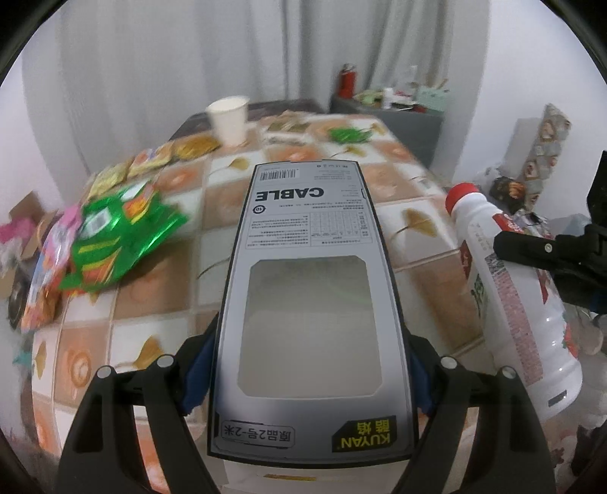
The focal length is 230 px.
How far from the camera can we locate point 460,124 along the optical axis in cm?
93.1

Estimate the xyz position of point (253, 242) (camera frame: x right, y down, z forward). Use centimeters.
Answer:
(-2.7, -0.7, 12.4)

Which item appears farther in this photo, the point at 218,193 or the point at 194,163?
the point at 194,163

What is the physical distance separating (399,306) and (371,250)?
1.29 inches

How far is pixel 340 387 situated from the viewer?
0.259ft

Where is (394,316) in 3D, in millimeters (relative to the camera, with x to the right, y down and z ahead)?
(40, 27, 96)

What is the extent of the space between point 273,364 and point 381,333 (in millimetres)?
47

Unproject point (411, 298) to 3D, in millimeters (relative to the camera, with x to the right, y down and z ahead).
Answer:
(99, 39, 198)

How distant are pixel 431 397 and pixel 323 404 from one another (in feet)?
0.13

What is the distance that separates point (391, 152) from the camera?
38.9 centimetres

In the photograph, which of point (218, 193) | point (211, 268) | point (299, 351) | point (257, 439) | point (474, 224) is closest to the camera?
point (257, 439)

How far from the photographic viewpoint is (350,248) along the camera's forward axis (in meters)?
0.12

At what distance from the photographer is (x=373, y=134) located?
442 millimetres

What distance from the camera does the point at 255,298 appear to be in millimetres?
105

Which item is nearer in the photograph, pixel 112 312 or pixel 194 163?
pixel 112 312

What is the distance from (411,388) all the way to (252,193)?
0.465 feet

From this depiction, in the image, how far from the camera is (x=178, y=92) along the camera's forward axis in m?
0.77

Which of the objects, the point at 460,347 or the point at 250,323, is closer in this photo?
the point at 250,323

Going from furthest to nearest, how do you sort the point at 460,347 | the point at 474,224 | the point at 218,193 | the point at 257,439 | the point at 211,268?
the point at 218,193 → the point at 211,268 → the point at 460,347 → the point at 474,224 → the point at 257,439

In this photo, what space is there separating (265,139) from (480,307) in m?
0.44

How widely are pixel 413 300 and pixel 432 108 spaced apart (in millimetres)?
1258

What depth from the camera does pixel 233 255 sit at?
12.1cm

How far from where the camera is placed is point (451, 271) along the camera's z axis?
216 millimetres
